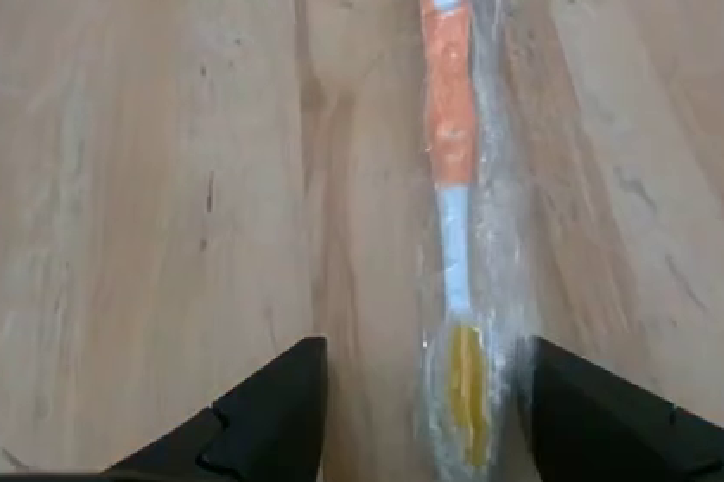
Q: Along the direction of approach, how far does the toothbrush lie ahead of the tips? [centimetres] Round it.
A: 6
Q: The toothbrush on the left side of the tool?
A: Nope
